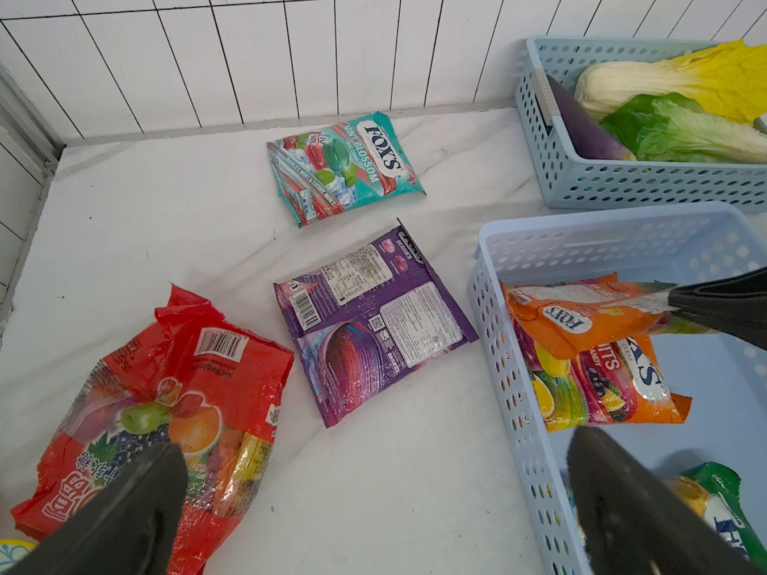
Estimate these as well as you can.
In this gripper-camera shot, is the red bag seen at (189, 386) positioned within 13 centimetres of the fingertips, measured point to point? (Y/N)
N

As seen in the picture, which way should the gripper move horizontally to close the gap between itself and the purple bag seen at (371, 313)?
right

